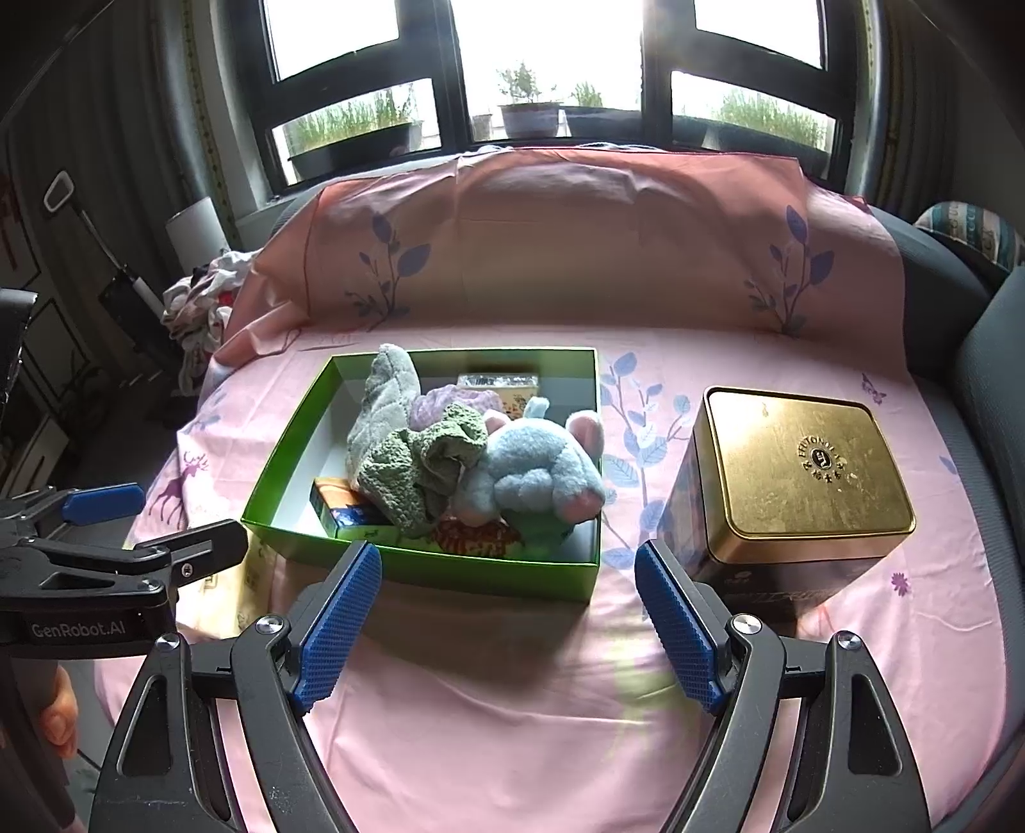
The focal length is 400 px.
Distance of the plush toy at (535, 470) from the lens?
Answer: Roughly 23.5 centimeters
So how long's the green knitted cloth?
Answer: Roughly 9.2 centimeters
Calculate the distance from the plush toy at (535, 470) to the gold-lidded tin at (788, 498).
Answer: Roughly 14.3 centimeters
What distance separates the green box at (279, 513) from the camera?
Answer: Roughly 30.7 centimeters
